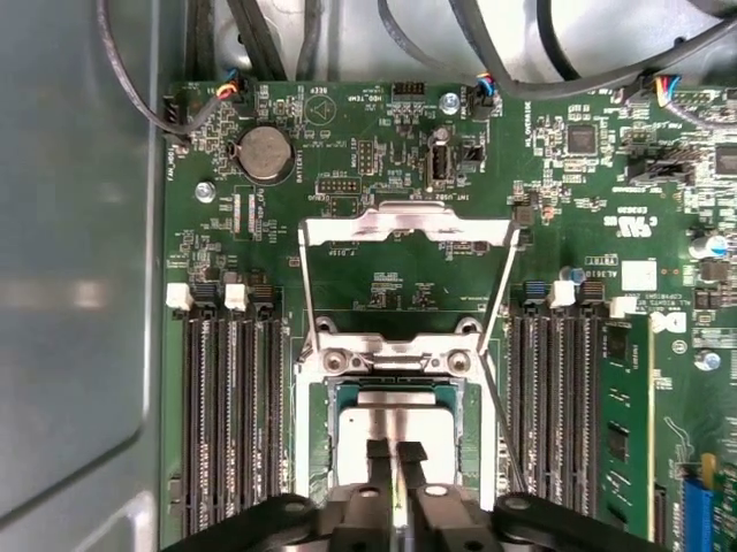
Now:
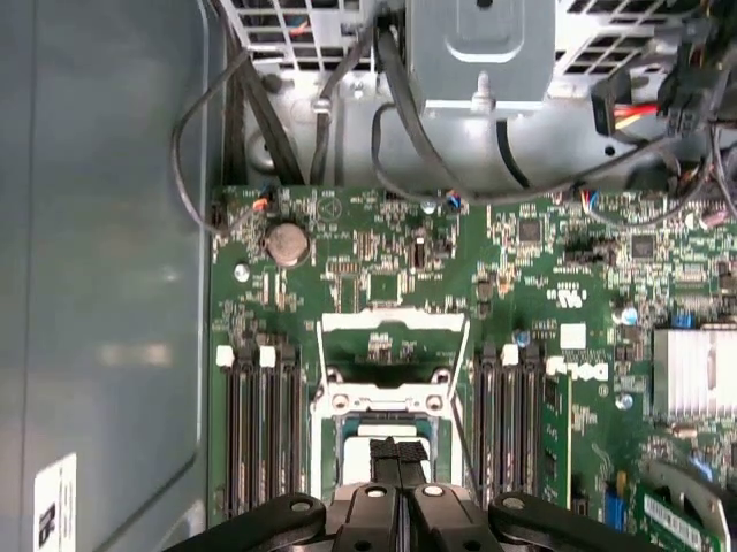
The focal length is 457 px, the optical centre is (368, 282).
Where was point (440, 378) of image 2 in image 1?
[466, 329]
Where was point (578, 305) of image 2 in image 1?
[646, 234]
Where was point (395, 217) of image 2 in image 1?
[406, 121]
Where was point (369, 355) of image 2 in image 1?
[372, 301]
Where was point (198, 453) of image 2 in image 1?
[145, 428]
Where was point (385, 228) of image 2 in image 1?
[393, 135]
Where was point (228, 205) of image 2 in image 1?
[189, 106]
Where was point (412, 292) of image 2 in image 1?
hidden
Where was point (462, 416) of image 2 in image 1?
[495, 380]
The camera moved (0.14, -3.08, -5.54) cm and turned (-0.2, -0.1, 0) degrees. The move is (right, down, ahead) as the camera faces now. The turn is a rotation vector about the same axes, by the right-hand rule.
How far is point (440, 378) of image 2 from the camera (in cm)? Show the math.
Same point in image 1: (466, 329)
Lens distortion: small
Corrected for the turn = (466, 329) rotated by (0.2, 0.1, 0) degrees = (467, 327)
Disparity in y = 327 − 378 = -51 px
Pixels from centre = 327 − 282 = 45 px
Depth = (focal length × move down − pixels from centre × move ahead) ÷ disparity = (457 × (-3.08) − 45 × (-5.54)) ÷ (-51) = (-1407.56 − (-249.3)) ÷ (-51) = -1158.26 ÷ (-51) = 22.7 cm
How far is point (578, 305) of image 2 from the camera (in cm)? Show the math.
Same point in image 1: (646, 234)
Lens distortion: small
Corrected for the turn = (646, 234) rotated by (0.2, 0.1, 0) degrees = (647, 232)
Disparity in y = 232 − 305 = -73 px
Pixels from centre = 232 − 282 = -50 px
Depth = (focal length × move down − pixels from centre × move ahead) ÷ disparity = (457 × (-3.08) − (-50) × (-5.54)) ÷ (-73) = (-1407.56 − 277) ÷ (-73) = -1684.56 ÷ (-73) = 23.1 cm
